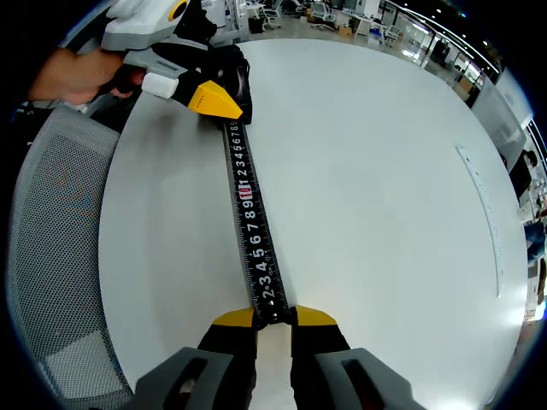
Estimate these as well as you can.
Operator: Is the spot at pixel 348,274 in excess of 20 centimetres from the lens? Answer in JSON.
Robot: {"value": false}
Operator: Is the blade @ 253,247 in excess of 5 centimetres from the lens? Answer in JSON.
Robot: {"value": true}
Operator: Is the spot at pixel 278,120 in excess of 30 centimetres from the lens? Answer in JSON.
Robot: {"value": false}
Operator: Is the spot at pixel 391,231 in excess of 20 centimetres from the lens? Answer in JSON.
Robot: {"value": false}
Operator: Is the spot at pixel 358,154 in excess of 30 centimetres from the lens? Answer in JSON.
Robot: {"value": false}
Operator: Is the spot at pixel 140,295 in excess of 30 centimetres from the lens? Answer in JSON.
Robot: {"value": false}
